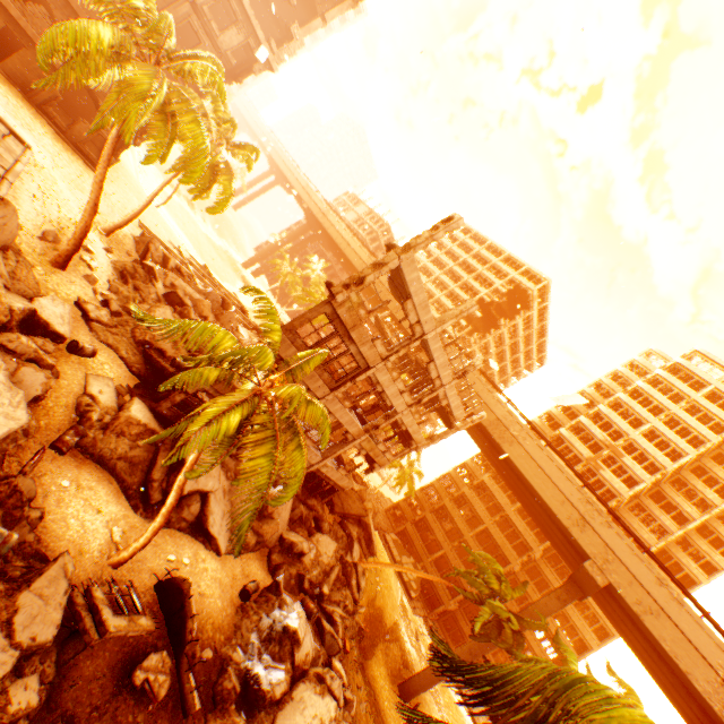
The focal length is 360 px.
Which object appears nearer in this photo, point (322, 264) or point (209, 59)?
point (209, 59)

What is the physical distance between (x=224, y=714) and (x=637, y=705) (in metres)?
32.0

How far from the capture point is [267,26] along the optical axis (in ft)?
108

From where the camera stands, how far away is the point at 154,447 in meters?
14.0

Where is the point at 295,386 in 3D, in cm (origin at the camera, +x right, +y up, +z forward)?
(-167, -61, 914)

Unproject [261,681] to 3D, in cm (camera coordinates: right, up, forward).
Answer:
(-338, -1079, 1223)

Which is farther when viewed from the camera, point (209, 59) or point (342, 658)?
point (342, 658)

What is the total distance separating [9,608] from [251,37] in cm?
3337

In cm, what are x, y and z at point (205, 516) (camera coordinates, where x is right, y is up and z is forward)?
(-616, -607, 1423)

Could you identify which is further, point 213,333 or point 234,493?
point 234,493

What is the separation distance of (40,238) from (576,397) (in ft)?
69.0

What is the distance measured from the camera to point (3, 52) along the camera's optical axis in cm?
2375

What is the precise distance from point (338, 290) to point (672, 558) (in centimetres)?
5868

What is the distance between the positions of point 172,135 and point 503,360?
2582 inches

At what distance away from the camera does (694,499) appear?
43219 millimetres

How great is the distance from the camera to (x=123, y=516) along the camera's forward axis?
12.1 meters

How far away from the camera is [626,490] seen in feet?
137

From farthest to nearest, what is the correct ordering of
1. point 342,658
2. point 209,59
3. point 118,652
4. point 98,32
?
point 342,658, point 209,59, point 98,32, point 118,652

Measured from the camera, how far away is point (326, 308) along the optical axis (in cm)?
1486

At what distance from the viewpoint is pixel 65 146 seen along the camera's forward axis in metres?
24.7

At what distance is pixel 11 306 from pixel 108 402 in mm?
4290

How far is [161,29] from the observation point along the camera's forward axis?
13.3 meters

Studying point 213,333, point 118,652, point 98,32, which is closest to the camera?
point 213,333
